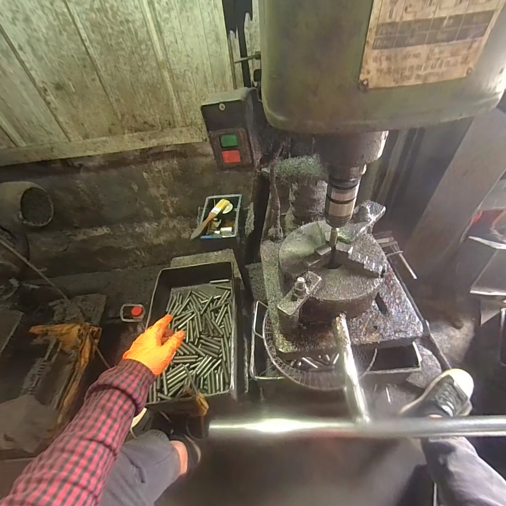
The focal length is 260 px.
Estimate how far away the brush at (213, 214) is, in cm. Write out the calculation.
Edges: (190, 237), (231, 204)
Actual span parallel to the image plane ≈ 13.2 cm
Span in the image = √((231 − 190)² + (237 − 204)²) = 53 px
Depth = focal length × actual span / span in the image = 260 × 13.2 / 53 = 64.8 cm
